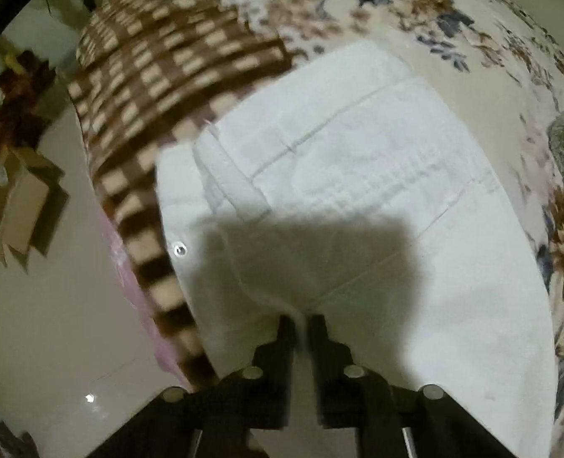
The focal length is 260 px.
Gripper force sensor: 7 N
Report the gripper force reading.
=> 7 N
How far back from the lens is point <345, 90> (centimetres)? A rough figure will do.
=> 14 cm
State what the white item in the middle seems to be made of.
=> Woven fabric
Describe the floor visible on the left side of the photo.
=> The floor is smooth, greyish and slightly shiny.
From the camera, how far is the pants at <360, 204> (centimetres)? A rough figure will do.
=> 13 cm
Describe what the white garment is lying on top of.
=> The white garment is lying on top of checked and floral patterned fabric.
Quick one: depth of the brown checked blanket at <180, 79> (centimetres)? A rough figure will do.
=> 16 cm
